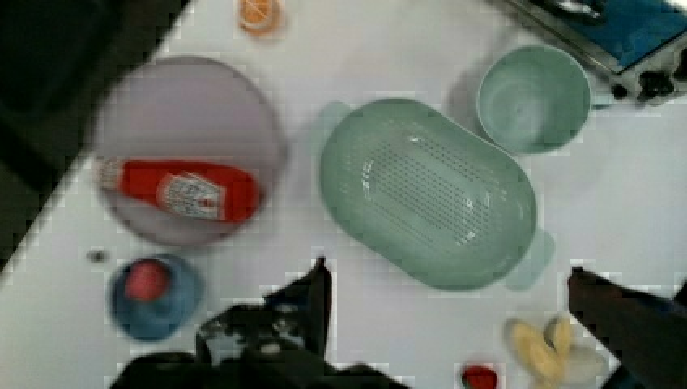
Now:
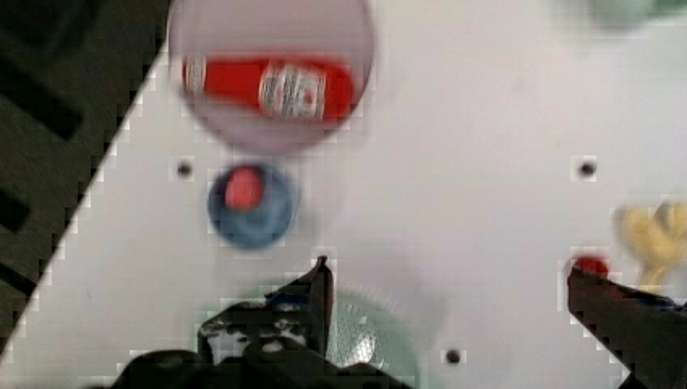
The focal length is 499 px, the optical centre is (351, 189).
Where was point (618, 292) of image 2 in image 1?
on the gripper
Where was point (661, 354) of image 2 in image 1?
on the gripper
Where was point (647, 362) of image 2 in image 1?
on the gripper
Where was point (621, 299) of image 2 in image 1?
on the gripper
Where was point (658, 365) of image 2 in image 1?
on the gripper
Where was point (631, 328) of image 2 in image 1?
on the gripper
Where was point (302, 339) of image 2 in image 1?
on the gripper
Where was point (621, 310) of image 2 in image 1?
on the gripper
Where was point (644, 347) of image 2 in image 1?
on the gripper
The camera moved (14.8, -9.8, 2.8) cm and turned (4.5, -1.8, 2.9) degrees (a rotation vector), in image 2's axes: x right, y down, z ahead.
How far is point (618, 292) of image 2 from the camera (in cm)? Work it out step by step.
In image 1: it moves with the camera, so can't triangulate
Depth ≈ 14.5 cm
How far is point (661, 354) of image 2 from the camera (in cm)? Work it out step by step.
In image 1: it moves with the camera, so can't triangulate
Depth ≈ 12.2 cm
